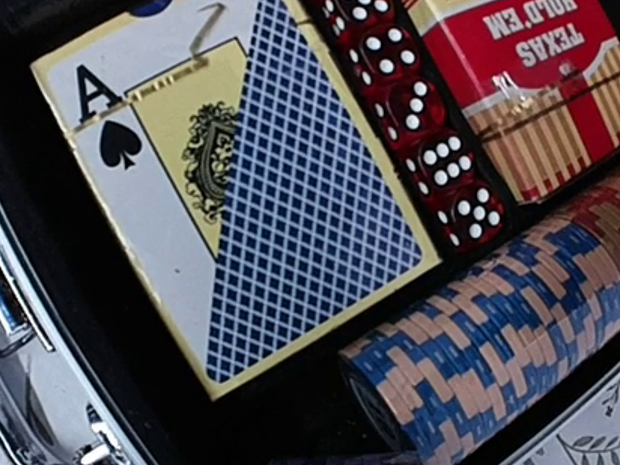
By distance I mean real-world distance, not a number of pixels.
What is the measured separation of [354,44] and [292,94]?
1.00 inches

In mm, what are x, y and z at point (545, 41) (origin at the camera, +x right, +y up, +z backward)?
(68, 57, -133)

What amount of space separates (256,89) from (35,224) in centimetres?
5.7

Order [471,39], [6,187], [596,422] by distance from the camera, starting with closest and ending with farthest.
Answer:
1. [6,187]
2. [471,39]
3. [596,422]

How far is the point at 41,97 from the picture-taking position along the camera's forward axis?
10.3 centimetres

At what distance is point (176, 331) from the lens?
0.108 meters

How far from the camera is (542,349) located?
0.349ft

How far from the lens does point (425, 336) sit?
0.109 m

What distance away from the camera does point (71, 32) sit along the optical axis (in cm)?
10.6

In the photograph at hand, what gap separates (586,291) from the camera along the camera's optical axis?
110mm

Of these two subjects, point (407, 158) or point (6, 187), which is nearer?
point (6, 187)

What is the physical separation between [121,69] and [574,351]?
125 millimetres

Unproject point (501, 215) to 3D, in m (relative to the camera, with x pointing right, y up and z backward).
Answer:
(0.052, 0.005, -0.133)

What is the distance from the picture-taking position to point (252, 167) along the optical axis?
113mm

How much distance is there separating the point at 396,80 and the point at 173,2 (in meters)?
0.059

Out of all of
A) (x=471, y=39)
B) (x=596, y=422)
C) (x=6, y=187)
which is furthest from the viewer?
(x=596, y=422)

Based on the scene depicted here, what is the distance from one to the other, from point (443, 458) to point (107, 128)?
4.05 inches

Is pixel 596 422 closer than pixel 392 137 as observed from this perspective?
No

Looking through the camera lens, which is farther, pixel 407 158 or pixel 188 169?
pixel 407 158

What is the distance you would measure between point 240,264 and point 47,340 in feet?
0.150

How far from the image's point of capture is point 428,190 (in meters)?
0.132

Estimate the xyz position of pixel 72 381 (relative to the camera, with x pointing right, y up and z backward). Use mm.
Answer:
(-64, -39, -124)

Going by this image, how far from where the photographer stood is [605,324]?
4.41 inches
